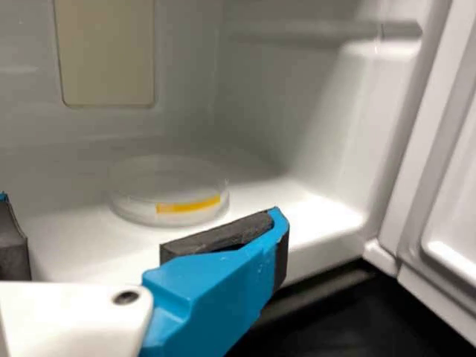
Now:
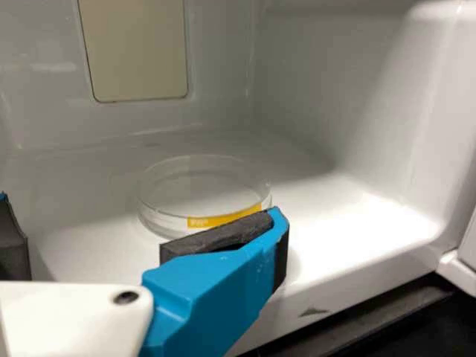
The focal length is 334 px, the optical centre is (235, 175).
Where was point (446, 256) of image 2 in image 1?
[369, 242]
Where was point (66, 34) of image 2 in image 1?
[40, 41]
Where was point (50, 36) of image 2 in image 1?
[25, 42]
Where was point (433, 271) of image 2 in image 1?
[360, 255]
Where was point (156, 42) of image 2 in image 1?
[125, 54]
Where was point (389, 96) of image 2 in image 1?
[326, 113]
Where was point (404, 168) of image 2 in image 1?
[337, 172]
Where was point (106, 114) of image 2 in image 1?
[74, 118]
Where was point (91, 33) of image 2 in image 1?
[64, 41]
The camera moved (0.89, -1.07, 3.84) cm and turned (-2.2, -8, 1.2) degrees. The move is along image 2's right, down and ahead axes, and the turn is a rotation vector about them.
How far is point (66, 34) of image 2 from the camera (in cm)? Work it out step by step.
Match in image 1: (40, 41)
Lens distortion: small
Corrected for the turn = (40, 41) rotated by (2.2, 8, -1.2) degrees = (93, 39)
Parallax in x = 93 - 66 = 27 px
Pixels from centre = 93 - 235 = -142 px
Depth = (focal length × move right - pixels from centre × move ahead) / parallax = (334 × 0.89 - (-142) × 3.84) / 27 = (297.26 - (-545.28)) / 27 = 842.54 / 27 = 31.2 cm
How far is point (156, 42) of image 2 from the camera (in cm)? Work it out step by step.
Match in image 1: (125, 54)
Lens distortion: small
Corrected for the turn = (125, 54) rotated by (2.2, 8, -1.2) degrees = (171, 46)
Parallax in x = 171 - 156 = 15 px
Pixels from centre = 171 - 235 = -64 px
Depth = (focal length × move right - pixels from centre × move ahead) / parallax = (334 × 0.89 - (-64) × 3.84) / 15 = (297.26 - (-245.76)) / 15 = 543.02 / 15 = 36.2 cm
